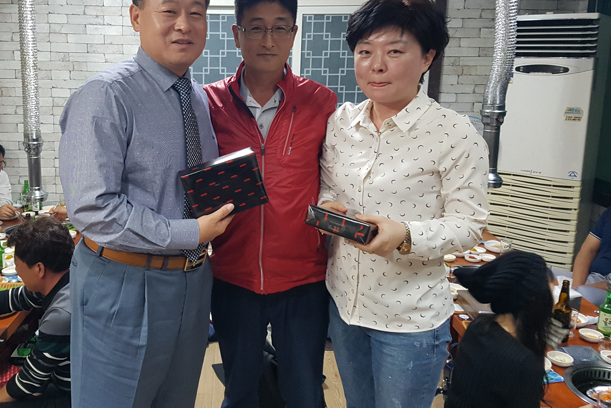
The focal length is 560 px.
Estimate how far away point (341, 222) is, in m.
1.035
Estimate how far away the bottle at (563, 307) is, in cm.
232.0
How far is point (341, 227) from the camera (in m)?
1.035
